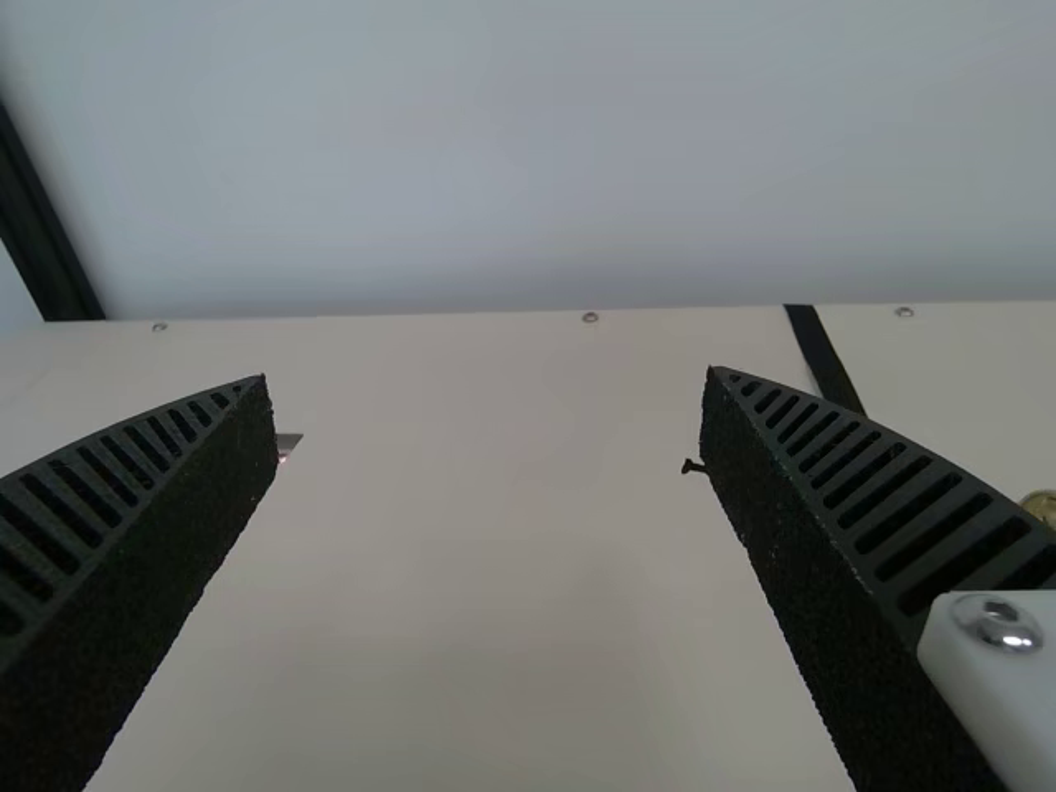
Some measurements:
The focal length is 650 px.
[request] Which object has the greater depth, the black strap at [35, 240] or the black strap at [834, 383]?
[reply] I'd go with the black strap at [35, 240].
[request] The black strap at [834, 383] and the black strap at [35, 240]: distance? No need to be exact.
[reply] The distance is about 774 mm.
